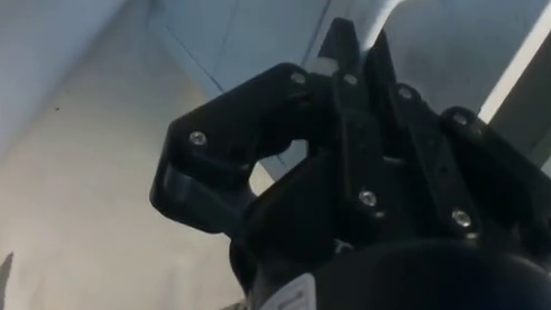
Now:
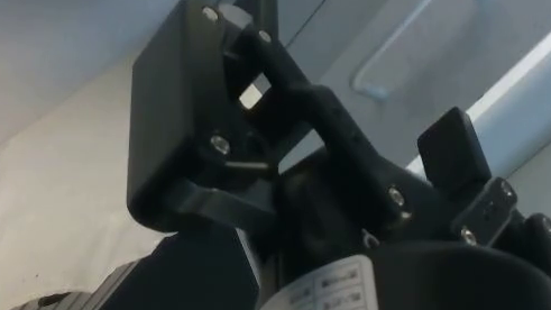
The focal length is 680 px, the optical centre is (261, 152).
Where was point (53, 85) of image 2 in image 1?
[0, 125]
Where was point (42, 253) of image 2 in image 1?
[108, 298]
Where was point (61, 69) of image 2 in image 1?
[1, 107]
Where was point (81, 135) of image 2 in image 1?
[83, 174]
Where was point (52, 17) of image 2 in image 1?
out of view
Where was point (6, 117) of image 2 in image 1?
out of view
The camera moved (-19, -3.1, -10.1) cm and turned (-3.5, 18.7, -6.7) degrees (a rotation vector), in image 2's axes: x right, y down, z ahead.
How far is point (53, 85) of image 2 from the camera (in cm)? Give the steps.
In image 1: (0, 125)
Lens distortion: small
Corrected for the turn = (0, 125) rotated by (3.5, -18.7, 6.7) degrees = (-297, 21)
Parallax in x = -297 - 53 = -350 px
Pixels from centre = -297 - 261 = -558 px
Depth = (focal length * move right - pixels from centre * move ahead) / parallax = (680 * (-19) - (-558) * (-10.1)) / (-350) = (-12920 - 5635.8) / (-350) = -18555.8 / (-350) = 53.0 cm
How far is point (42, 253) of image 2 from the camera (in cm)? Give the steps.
In image 1: (108, 298)
Lens distortion: small
Corrected for the turn = (108, 298) rotated by (3.5, -18.7, 6.7) degrees = (-167, 237)
Parallax in x = -167 - 42 = -209 px
Pixels from centre = -167 - 261 = -428 px
Depth = (focal length * move right - pixels from centre * move ahead) / parallax = (680 * (-19) - (-428) * (-10.1)) / (-209) = (-12920 - 4322.8) / (-209) = -17242.8 / (-209) = 82.5 cm
